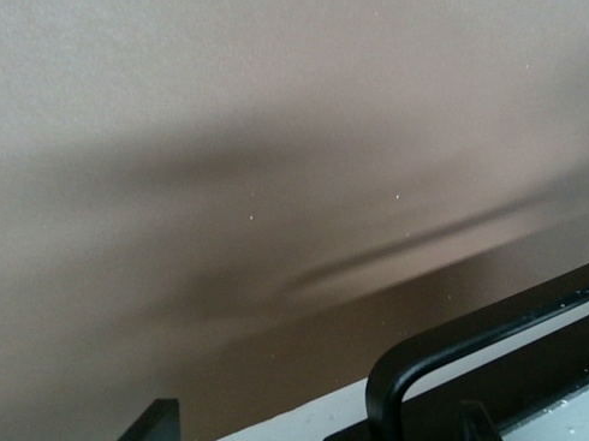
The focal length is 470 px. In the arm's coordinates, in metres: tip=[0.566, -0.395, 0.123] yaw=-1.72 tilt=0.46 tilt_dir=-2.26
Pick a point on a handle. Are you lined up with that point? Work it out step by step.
Handle: at (430, 350)
Where the gripper would land: (318, 410)
Gap right in the image ≈ 0.031 m
Gap up in the image ≈ 0.028 m
Image right, in the arm's axes = (cos(yaw), sin(yaw)) = (cos(-1.72), sin(-1.72)) = (-0.149, -0.989)
Image up, in the arm's axes = (-sin(yaw), cos(yaw)) = (0.989, -0.149)
Move = gap right × image right + gap up × image up = 0.031 × (-0.149, -0.989) + 0.028 × (0.989, -0.149) = (0.023, -0.035) m
Goal = tip + move = (0.566, -0.395) + (0.023, -0.035) = (0.589, -0.430) m
Length of the move = √(0.023² + (-0.035)²) = 0.042 m
Lined up (within 0.02 m)? 0.042 ≥ 0.02, so no
